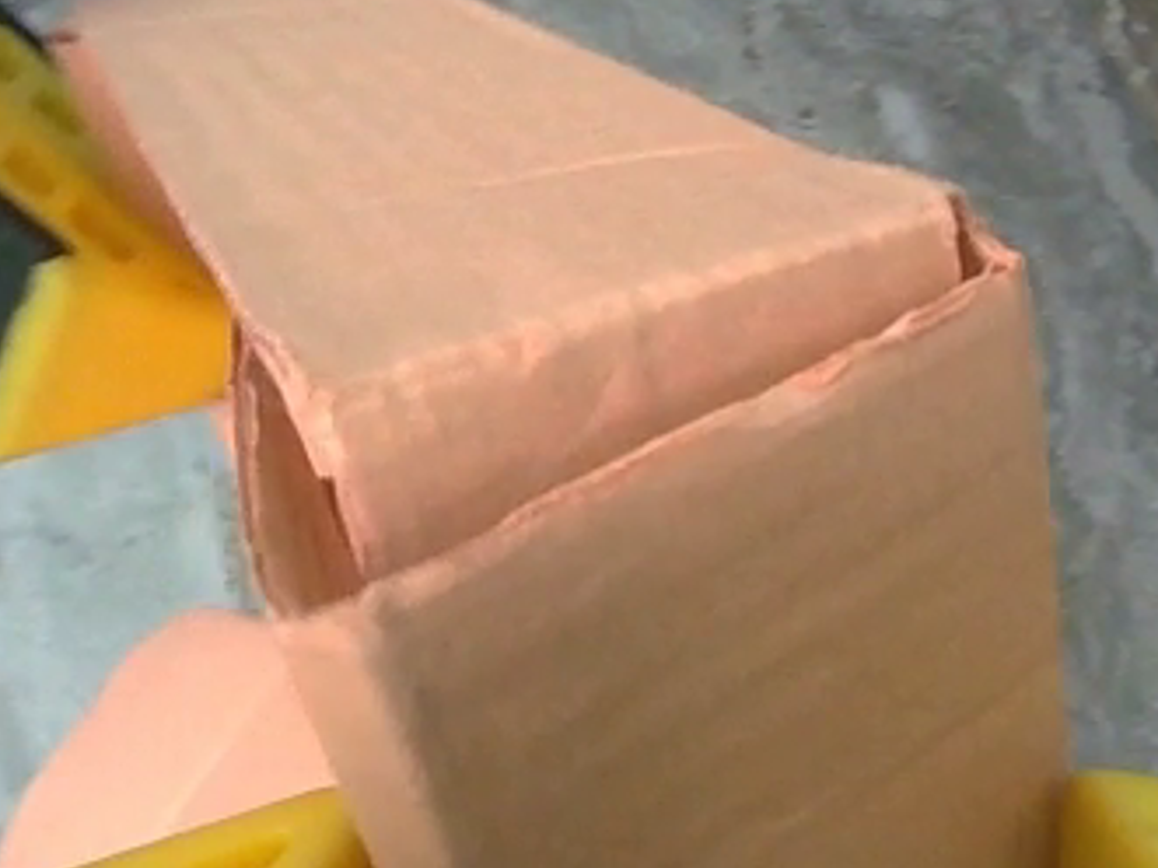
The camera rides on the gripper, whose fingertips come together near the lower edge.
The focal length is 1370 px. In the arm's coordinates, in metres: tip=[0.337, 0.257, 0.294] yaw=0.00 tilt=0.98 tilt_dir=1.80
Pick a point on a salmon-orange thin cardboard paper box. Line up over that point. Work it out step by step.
Salmon-orange thin cardboard paper box: at (638, 400)
Where the gripper would land: (733, 847)
Error right in the image ≈ 0.007 m, after correcting for the viewing angle (in raw pixels, the point is left of the landing spot)
Error up in the image ≈ 0.017 m
Image right, in the arm's axes = (cos(yaw), sin(yaw)) = (cos(0.00), sin(0.00)) = (1.000, 0.000)
Image up, in the arm's axes = (-sin(yaw), cos(yaw)) = (0.000, 1.000)
Move = error right · image right + error up · image up = 0.007 · (1.000, 0.000) + 0.017 · (0.000, 1.000) = (0.007, 0.017) m
Target = tip + move = (0.337, 0.257) + (0.007, 0.017) = (0.344, 0.274) m
Distance to move = √(0.007² + 0.017²) = 0.018 m
Lined up already (within 0.02 m)? 0.018 < 0.02, so yes
